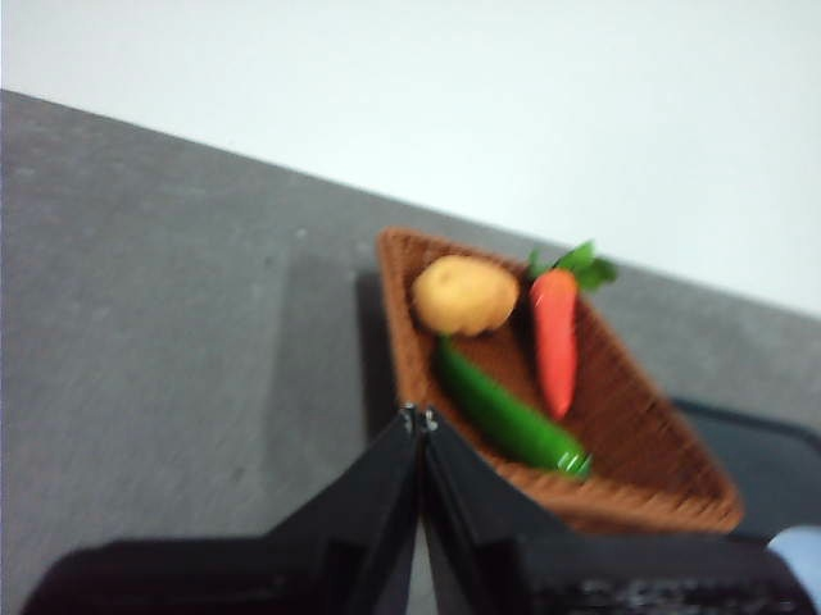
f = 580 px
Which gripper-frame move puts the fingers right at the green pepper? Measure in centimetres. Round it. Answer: 6 centimetres right, 12 centimetres down, 18 centimetres forward
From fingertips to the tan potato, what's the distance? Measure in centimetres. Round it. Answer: 31 centimetres
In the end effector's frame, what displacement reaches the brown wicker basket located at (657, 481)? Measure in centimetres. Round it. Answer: 15 centimetres right, 15 centimetres down, 18 centimetres forward
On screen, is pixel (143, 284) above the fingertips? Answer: yes
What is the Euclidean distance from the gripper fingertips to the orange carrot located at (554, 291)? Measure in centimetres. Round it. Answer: 38 centimetres
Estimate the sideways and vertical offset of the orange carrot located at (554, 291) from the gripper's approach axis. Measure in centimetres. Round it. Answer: 11 centimetres right, 9 centimetres down
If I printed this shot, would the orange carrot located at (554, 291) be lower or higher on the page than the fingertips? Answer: higher
